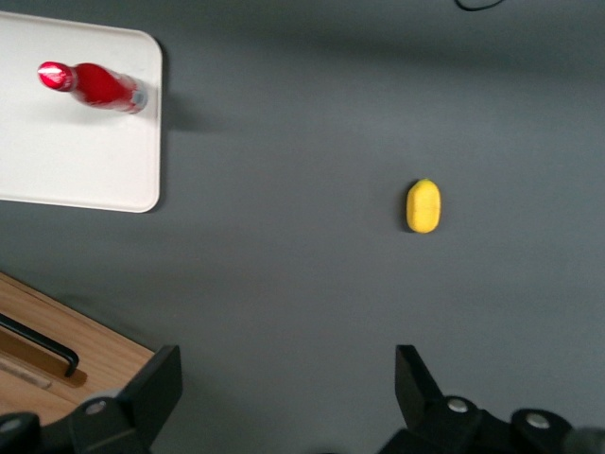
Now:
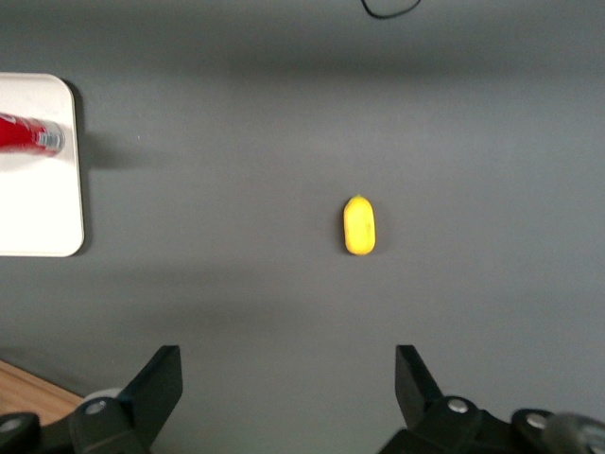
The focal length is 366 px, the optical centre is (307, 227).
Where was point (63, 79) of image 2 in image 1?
[154, 37]
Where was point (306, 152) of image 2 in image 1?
[381, 133]
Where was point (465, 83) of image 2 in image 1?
[535, 81]
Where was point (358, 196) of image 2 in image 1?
[426, 179]
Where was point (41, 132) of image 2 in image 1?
[133, 90]
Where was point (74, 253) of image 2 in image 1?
[148, 210]
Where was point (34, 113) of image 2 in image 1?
[119, 68]
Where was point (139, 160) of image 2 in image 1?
[220, 125]
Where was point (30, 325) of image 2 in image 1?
[98, 276]
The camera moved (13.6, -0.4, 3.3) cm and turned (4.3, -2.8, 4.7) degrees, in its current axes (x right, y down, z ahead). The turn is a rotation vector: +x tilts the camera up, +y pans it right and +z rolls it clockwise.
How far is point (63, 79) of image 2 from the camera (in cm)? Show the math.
Same point in image 1: (154, 37)
Lens distortion: small
Corrected for the turn = (154, 37) rotated by (-4.3, 2.8, -4.7) degrees = (166, 85)
Disparity in x = 166 − 63 = 103 px
Pixels from centre = 166 − 307 = -141 px
Depth = (focal length × move right − pixels from centre × move ahead) ÷ disparity = (366 × 13.6 − (-141) × 3.3) ÷ 103 = (4977.6 − (-465.3)) ÷ 103 = 5442.9 ÷ 103 = 52.8 cm
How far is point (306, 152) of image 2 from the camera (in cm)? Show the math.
Same point in image 1: (381, 133)
Lens distortion: small
Corrected for the turn = (381, 133) rotated by (-4.3, 2.8, -4.7) degrees = (392, 155)
Disparity in x = 392 − 306 = 86 px
Pixels from centre = 392 − 307 = 85 px
Depth = (focal length × move right − pixels from centre × move ahead) ÷ disparity = (366 × 13.6 − 85 × 3.3) ÷ 86 = (4977.6 − 280.5) ÷ 86 = 4697.1 ÷ 86 = 54.6 cm
